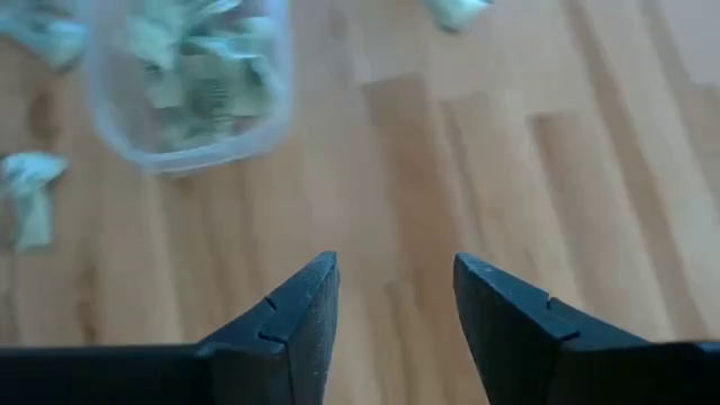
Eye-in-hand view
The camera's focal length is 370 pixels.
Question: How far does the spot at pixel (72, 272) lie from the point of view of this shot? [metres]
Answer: Relative to the camera, the spot at pixel (72, 272) sits at a depth of 0.210 metres.

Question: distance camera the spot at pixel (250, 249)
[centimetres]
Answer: The spot at pixel (250, 249) is at a depth of 21.0 centimetres.

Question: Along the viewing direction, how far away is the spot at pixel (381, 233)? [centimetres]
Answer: The camera sees the spot at pixel (381, 233) at a depth of 20.9 centimetres.

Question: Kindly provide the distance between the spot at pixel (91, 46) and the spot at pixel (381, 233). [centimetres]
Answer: The distance separating the spot at pixel (91, 46) and the spot at pixel (381, 233) is roughly 21.8 centimetres.

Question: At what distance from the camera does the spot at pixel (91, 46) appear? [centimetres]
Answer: In camera coordinates, the spot at pixel (91, 46) has a depth of 22.9 centimetres.

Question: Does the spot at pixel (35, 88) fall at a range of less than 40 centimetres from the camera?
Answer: Yes

